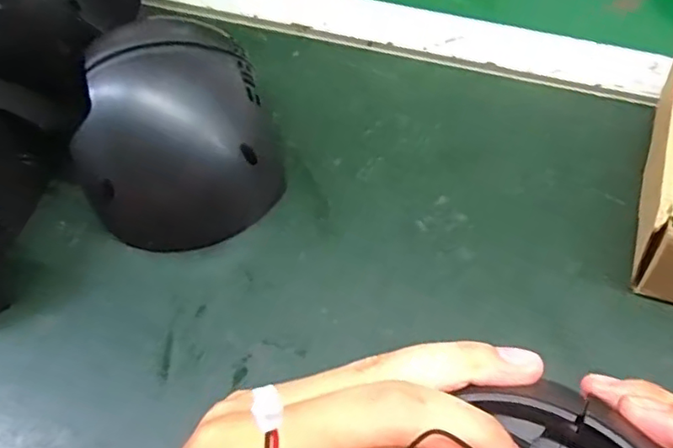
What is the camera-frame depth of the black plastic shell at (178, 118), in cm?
30.3
